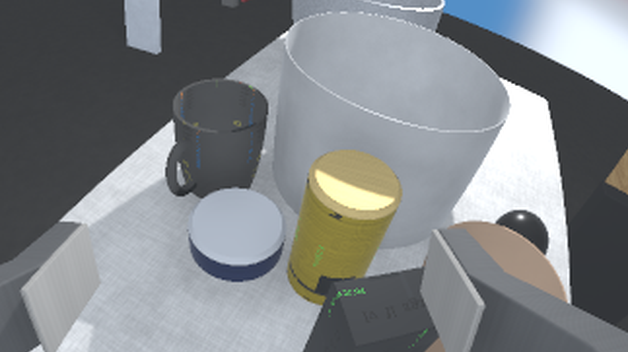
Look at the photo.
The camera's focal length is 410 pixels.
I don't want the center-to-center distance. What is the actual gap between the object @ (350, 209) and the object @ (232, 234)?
about 8 mm

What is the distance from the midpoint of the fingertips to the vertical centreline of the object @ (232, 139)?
about 249 mm

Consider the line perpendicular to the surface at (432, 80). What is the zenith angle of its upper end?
about 89 deg

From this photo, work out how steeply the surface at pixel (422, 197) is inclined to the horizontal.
about 88 deg

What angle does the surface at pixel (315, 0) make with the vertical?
about 2 deg

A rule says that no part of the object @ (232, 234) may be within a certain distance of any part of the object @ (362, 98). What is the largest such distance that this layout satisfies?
about 27 mm

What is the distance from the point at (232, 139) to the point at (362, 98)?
about 235 mm

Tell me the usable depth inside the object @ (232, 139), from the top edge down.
about 89 mm

